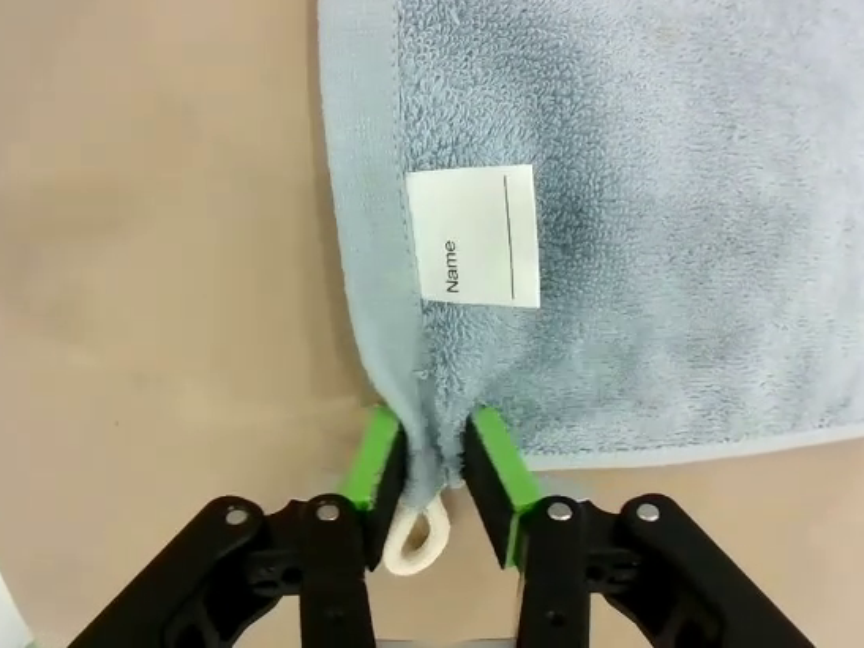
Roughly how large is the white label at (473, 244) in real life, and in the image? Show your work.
Real size ≈ 3.3 cm
Opposite edges: (469, 167), (477, 303)
Apparent size = √((477 - 469)² + (303 - 167)²) = 136 px
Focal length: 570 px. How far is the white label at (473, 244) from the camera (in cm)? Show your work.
Distance = focal length × real size / apparent size = 570 × 3.3 / 136 = 13.8 cm
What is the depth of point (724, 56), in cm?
12.7
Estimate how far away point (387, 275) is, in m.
0.139
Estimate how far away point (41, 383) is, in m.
0.147
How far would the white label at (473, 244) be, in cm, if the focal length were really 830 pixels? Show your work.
Distance = focal length × real size / apparent size = 830 × 3.3 / 136 = 20.1 cm
